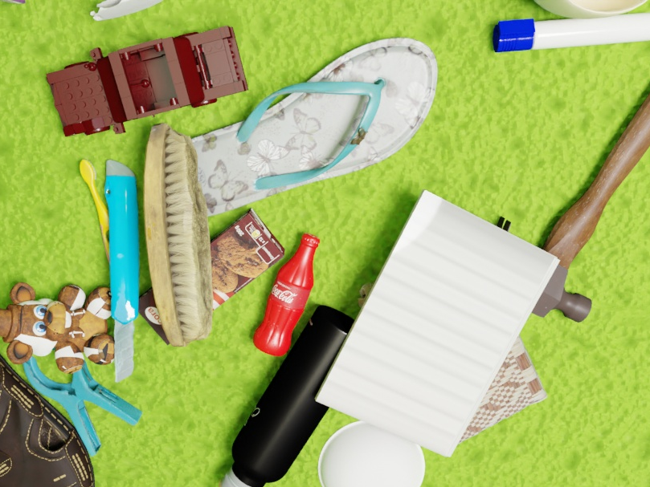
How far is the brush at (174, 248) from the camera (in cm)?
64.4
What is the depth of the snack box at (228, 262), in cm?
69.5
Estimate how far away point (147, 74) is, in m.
0.605
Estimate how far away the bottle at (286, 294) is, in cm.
69.6
